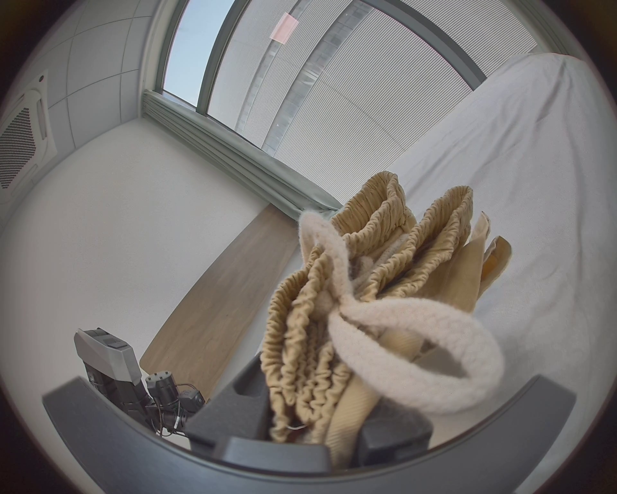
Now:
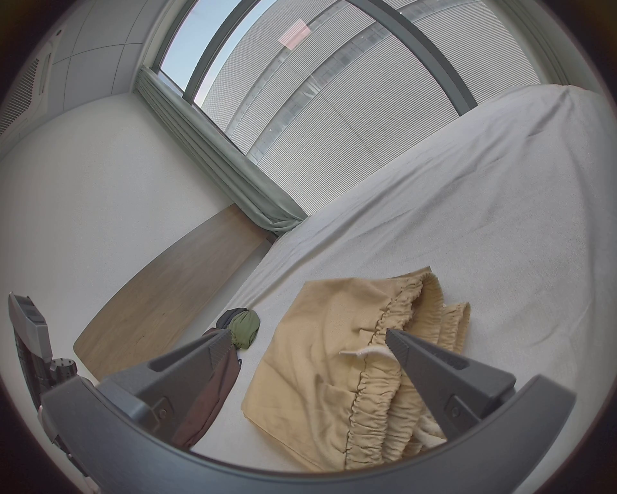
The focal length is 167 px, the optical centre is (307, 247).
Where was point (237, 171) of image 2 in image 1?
[269, 173]
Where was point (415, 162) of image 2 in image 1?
[442, 144]
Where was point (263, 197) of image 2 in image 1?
[298, 193]
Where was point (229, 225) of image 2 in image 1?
[271, 225]
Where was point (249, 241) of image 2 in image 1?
[291, 236]
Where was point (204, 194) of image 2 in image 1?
[240, 200]
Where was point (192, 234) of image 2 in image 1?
[239, 239]
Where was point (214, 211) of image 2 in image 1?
[254, 214]
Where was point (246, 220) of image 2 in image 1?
[285, 217]
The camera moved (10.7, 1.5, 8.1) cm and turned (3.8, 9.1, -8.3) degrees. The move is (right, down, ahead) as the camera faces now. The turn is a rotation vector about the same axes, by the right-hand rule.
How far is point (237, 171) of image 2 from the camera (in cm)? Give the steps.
Match in image 1: (269, 173)
Lens distortion: too large to triangulate
Depth by eye ≈ 111.1 cm
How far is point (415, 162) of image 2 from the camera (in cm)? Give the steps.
Match in image 1: (442, 144)
Lens distortion: too large to triangulate
Depth by eye ≈ 50.1 cm
